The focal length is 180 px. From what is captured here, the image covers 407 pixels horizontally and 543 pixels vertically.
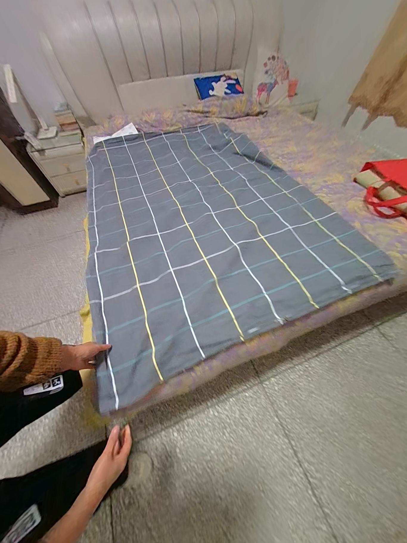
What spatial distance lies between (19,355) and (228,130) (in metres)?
1.57

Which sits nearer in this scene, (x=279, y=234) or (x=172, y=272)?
(x=172, y=272)

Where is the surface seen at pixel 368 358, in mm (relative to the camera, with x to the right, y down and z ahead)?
(918, 486, 998)

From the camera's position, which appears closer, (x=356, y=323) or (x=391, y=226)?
(x=391, y=226)

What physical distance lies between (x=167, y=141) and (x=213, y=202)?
704 millimetres

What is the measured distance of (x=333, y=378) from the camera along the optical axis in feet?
3.13

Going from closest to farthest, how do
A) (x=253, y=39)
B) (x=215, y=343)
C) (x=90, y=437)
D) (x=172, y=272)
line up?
(x=215, y=343)
(x=172, y=272)
(x=90, y=437)
(x=253, y=39)

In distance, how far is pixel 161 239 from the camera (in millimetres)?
802

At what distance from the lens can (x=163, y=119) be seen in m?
1.41

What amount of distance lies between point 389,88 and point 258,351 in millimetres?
2266

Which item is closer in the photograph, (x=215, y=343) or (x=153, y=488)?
(x=215, y=343)

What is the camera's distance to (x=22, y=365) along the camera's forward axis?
12.40 inches

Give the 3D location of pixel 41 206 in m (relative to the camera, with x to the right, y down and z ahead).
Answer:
(-1.556, -0.622, 1.722)

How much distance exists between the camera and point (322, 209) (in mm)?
838

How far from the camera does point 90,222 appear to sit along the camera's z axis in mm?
904

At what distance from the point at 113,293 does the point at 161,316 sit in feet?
0.66

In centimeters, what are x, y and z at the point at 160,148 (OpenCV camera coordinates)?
(-29.7, -84.1, 123.1)

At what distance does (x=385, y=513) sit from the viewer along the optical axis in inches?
27.38

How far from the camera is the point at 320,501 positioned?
72.9cm

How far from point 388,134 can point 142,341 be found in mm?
2443

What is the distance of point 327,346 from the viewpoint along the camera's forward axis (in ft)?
3.42

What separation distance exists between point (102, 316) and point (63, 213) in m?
1.73

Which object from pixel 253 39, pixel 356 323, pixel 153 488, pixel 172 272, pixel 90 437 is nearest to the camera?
pixel 172 272
